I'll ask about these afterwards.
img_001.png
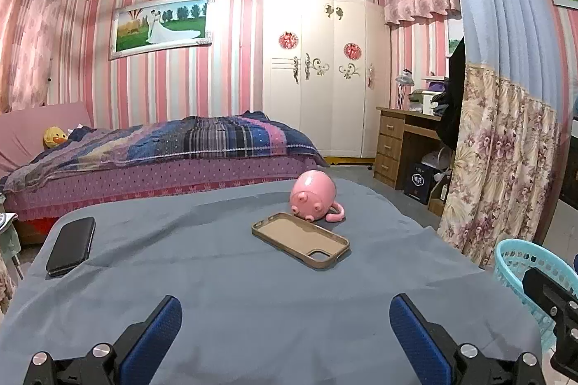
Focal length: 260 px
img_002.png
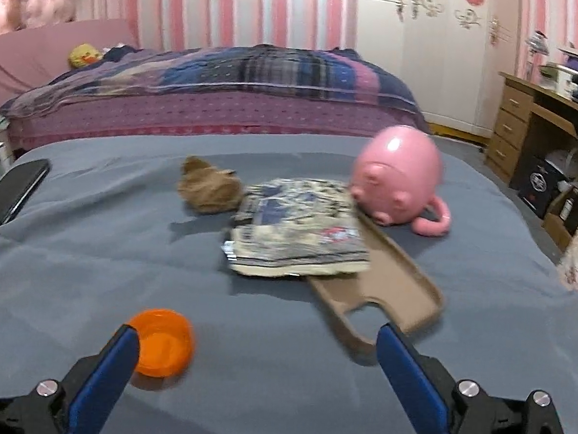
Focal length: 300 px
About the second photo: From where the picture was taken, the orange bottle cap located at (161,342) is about 6.1 inches away.
